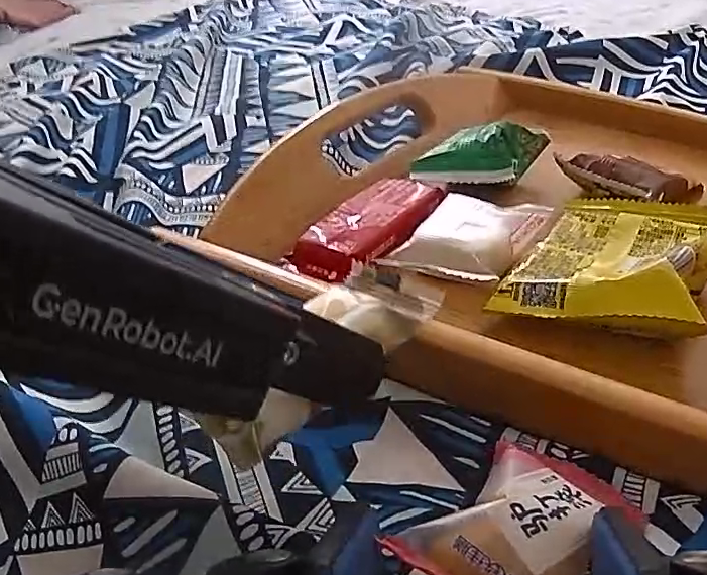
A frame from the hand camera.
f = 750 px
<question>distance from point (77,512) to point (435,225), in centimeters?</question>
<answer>Roughly 15.9 centimeters.</answer>
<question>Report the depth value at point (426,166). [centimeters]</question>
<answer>Maybe 32.2 centimeters.</answer>
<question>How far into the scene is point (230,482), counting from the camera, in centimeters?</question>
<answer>I'd estimate 20.5 centimeters.</answer>
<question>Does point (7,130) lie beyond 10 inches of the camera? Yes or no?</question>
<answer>yes</answer>
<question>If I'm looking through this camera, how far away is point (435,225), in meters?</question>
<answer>Point (435,225) sits about 0.275 meters away.</answer>
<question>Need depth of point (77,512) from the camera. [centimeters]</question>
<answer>19.5 centimeters, roughly.</answer>
